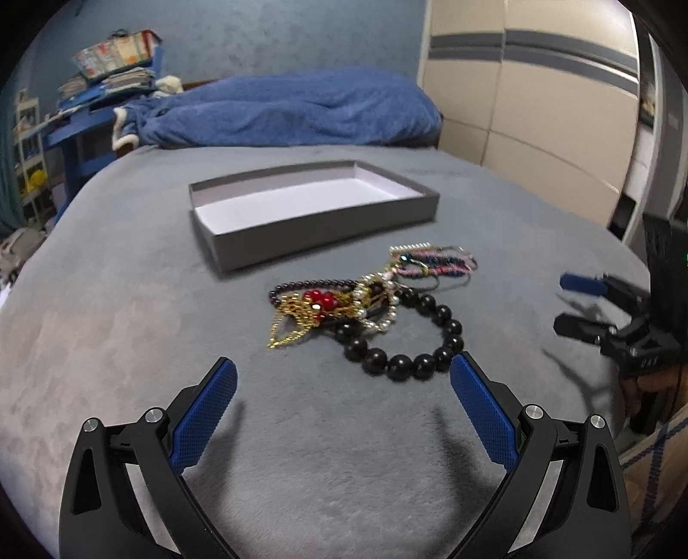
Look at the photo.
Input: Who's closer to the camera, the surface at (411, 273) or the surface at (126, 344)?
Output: The surface at (126, 344).
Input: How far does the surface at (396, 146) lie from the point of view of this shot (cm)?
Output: 100.1 centimeters.
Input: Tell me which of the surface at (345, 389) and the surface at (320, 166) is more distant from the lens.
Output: The surface at (320, 166).
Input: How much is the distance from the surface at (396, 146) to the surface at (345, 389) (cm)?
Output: 109.8 centimeters.
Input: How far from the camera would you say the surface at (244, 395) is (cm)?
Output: 12.4 centimeters.
